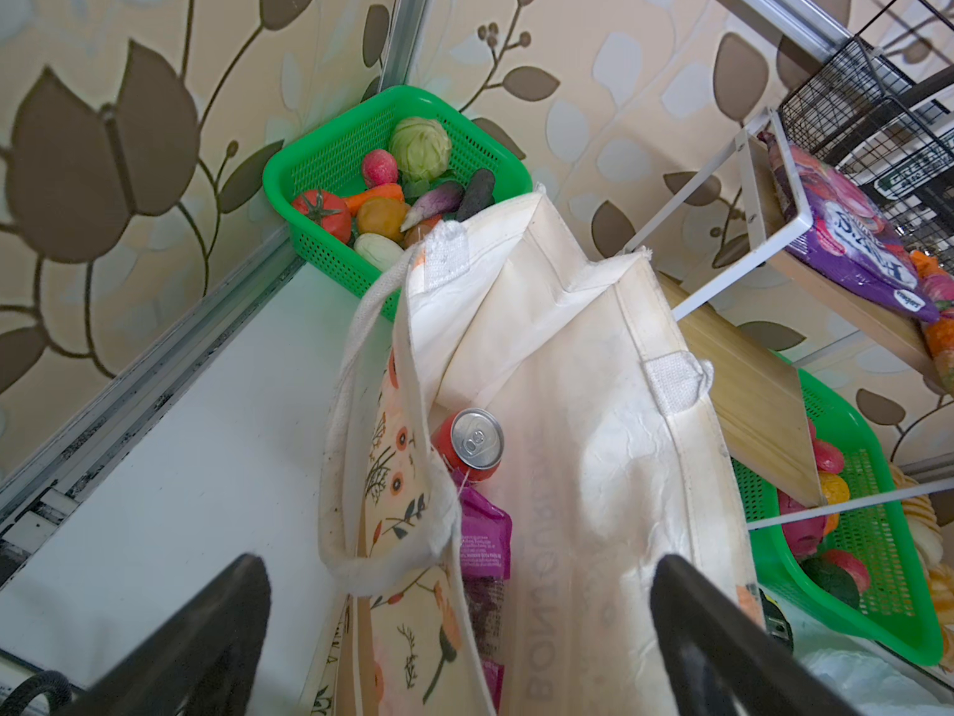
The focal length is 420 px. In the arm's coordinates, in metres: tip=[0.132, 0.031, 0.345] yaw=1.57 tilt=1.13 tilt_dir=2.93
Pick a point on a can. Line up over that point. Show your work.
Can: at (469, 439)
Going straight down, the gripper lands at: (291, 643)
Gap right in the picture ~ 0.110 m
Gap up in the picture ~ 0.139 m
Picture right, in the arm's axes = (cos(yaw), sin(yaw)) = (cos(1.57), sin(1.57)) = (0.001, 1.000)
Picture up, in the arm's axes = (-sin(yaw), cos(yaw)) = (-1.000, 0.001)
Move = gap right * picture right + gap up * picture up = 0.110 * (0.001, 1.000) + 0.139 * (-1.000, 0.001) = (-0.139, 0.110) m
New position = tip + move = (0.132, 0.031) + (-0.139, 0.110) = (-0.007, 0.141) m
Distance to move = sqrt((-0.139)**2 + 0.110**2) = 0.177 m
Lined up before the move (within 0.02 m)? 0.177 >= 0.02, so no
